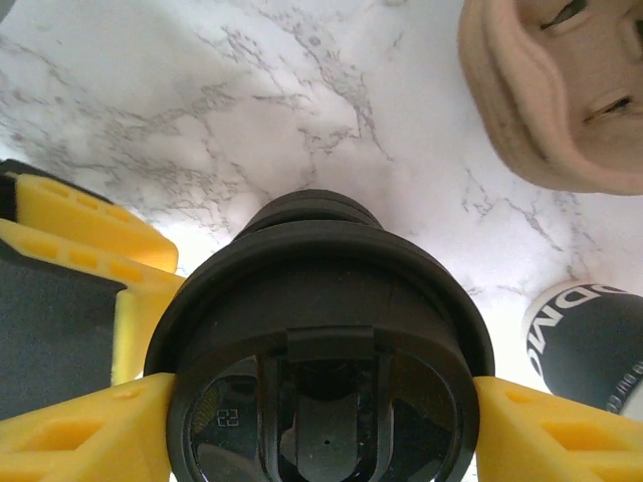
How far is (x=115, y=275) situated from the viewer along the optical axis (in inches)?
4.68

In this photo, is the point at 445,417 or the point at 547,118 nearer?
the point at 445,417

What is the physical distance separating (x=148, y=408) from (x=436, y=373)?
0.058 metres

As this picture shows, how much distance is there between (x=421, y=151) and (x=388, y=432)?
0.530 ft

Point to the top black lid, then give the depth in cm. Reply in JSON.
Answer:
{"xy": [322, 351], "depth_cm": 7.3}

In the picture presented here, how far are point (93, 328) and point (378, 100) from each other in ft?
0.548

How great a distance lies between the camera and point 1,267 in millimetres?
89

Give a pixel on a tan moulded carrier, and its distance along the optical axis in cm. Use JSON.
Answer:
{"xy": [553, 90], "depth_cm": 13.5}

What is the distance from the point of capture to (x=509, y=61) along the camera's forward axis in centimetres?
13.4

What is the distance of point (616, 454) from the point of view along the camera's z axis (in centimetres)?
6.0

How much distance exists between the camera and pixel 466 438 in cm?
8.6

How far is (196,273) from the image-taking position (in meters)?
0.089

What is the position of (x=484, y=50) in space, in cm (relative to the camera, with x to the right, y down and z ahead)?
(5.9, -7.0, 14.2)

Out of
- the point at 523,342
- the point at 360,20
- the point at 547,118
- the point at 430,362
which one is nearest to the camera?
the point at 430,362

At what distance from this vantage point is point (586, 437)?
0.230 feet

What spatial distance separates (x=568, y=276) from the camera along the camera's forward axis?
0.755ft

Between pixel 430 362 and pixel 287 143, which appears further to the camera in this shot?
pixel 287 143

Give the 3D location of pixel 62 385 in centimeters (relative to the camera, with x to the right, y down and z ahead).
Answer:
(-7.0, 3.8, 10.6)

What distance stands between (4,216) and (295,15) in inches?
6.10
